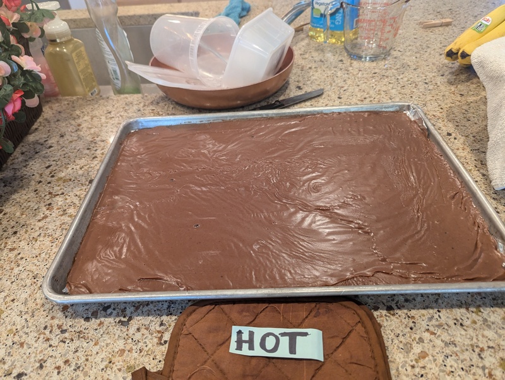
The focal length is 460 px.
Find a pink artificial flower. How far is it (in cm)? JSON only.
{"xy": [28, 64], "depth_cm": 63.0}
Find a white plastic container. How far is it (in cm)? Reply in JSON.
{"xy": [194, 45], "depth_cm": 73.9}
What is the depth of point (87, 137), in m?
0.760
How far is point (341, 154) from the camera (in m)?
0.648
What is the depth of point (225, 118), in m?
0.727
